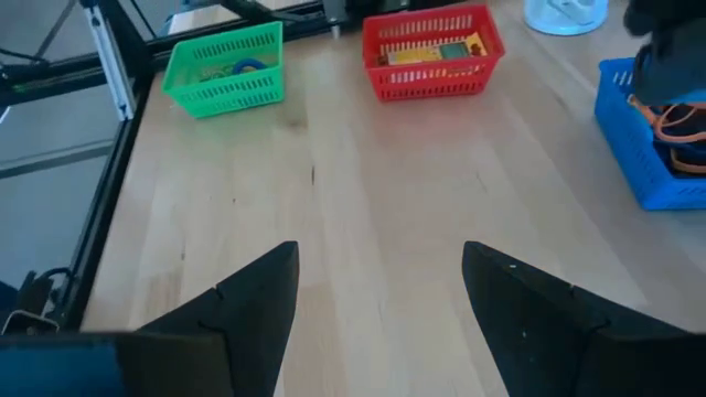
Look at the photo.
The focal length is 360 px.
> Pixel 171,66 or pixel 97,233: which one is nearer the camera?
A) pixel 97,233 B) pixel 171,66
A
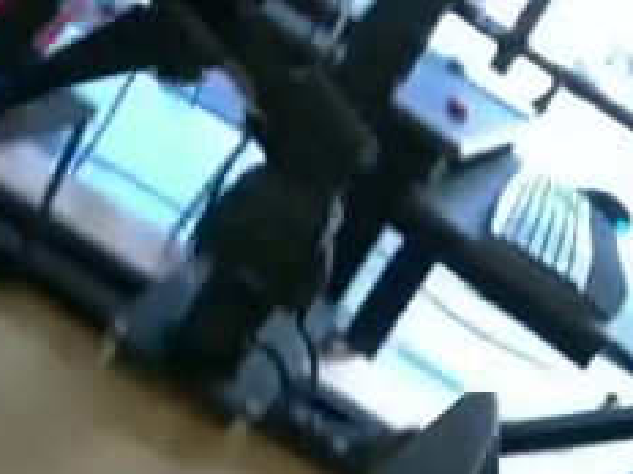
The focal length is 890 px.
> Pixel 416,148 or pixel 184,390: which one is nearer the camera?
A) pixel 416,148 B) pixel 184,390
B
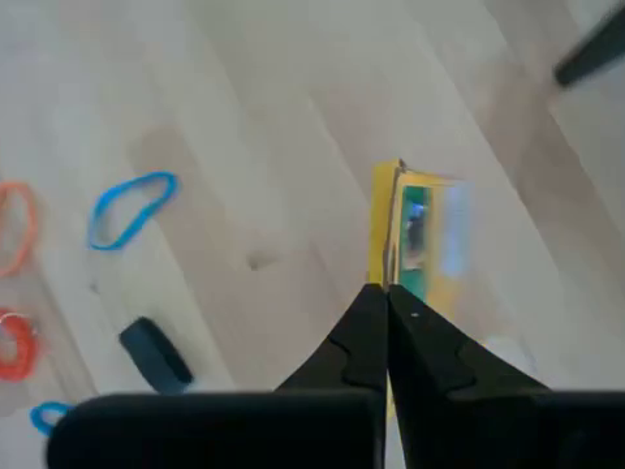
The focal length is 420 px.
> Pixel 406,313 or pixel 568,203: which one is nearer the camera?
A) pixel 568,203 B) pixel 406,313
B
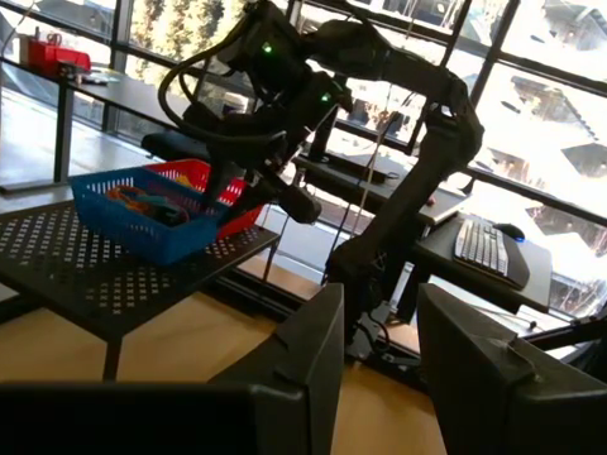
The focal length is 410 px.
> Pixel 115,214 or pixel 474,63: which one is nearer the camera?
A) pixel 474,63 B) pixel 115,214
B
